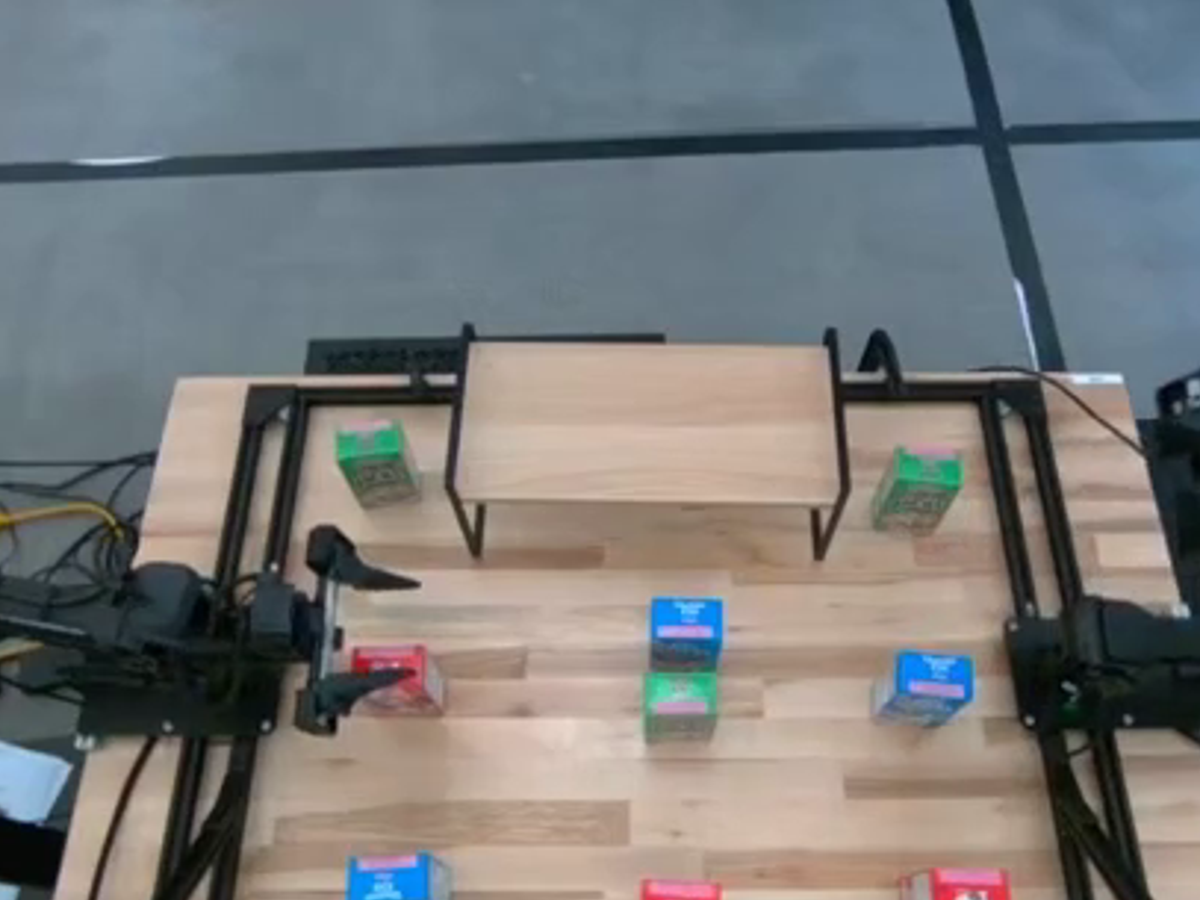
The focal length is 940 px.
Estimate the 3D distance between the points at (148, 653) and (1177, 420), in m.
0.818
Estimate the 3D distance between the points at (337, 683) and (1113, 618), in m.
0.726
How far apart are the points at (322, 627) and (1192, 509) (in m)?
0.687
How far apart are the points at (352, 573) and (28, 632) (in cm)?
35.2
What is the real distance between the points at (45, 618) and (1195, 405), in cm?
96.2
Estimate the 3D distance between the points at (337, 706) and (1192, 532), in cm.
67.1
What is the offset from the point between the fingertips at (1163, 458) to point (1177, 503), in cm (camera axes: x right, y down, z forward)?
0.3, 2.8, -1.1
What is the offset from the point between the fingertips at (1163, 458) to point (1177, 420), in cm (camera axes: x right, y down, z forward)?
1.8, -2.6, 1.5
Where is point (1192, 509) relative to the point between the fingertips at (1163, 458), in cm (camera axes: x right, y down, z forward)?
1.3, 3.2, -1.0
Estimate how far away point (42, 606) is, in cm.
85.9
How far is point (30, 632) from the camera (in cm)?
91.4
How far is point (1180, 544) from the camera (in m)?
0.612
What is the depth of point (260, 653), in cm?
82.8
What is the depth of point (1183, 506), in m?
0.582
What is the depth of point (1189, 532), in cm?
60.2
